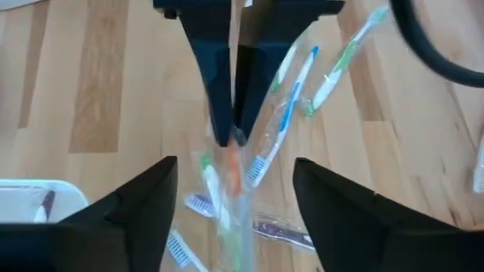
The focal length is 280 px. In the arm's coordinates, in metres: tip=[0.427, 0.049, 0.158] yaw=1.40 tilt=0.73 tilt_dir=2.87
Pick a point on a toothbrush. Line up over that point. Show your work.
Toothbrush: pixel (378, 15)
Going straight down, the gripper lands at: (225, 180)
Error right in the image: about 0.226 m
Error up in the image: about 0.236 m
Image right, in the arm's axes = (cos(yaw), sin(yaw)) = (cos(1.40), sin(1.40)) = (0.170, 0.985)
Image up, in the arm's axes = (-sin(yaw), cos(yaw)) = (-0.985, 0.170)
Move = error right * image right + error up * image up = 0.226 * (0.170, 0.985) + 0.236 * (-0.985, 0.170) = (-0.194, 0.263) m
Target = tip + move = (0.427, 0.049) + (-0.194, 0.263) = (0.233, 0.312) m
Length of the move = sqrt((-0.194)^2 + 0.263^2) = 0.327 m
Lined up to begin with (within 0.02 m)? 0.327 >= 0.02, so no
